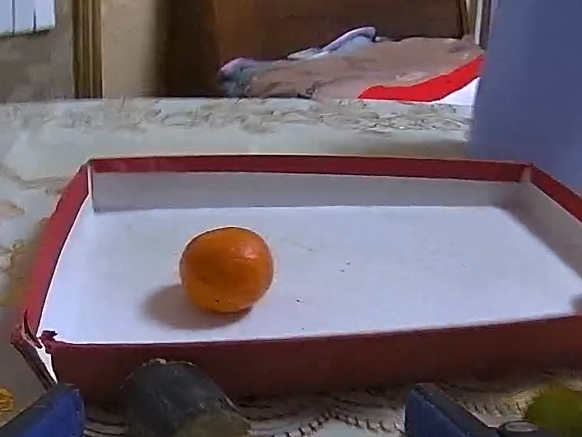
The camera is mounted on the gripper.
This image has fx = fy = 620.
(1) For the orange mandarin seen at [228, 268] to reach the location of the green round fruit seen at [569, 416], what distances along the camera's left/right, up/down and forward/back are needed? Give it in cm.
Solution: 12.4 to the right / 5.1 down / 8.4 back
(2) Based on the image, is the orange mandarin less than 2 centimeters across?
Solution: no
